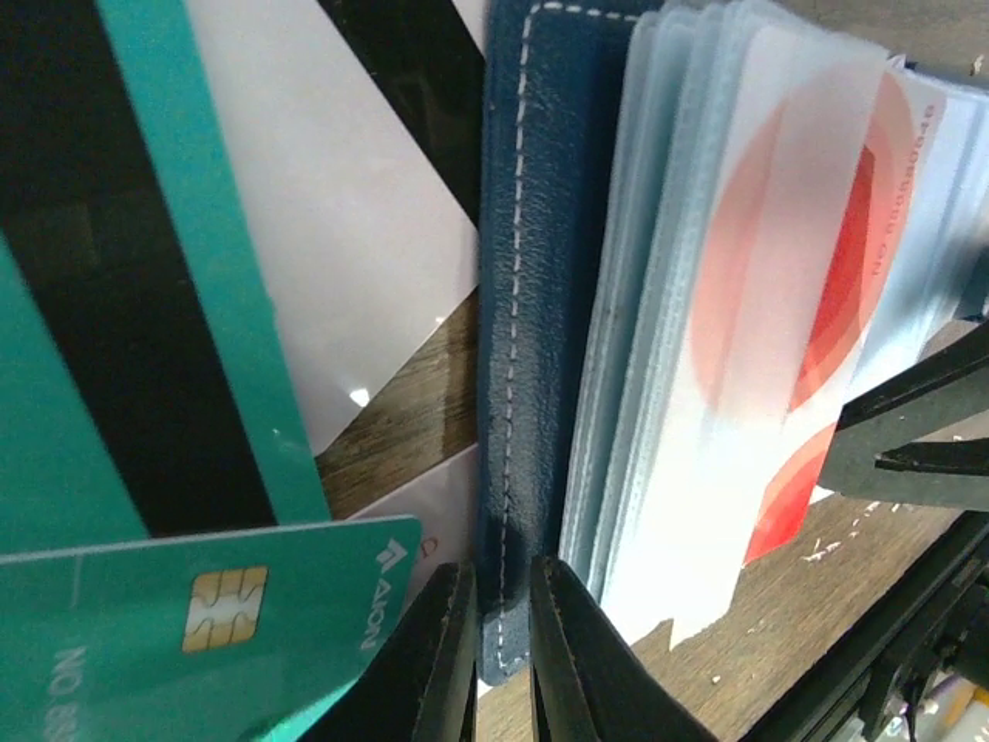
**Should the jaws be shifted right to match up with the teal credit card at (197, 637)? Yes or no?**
No.

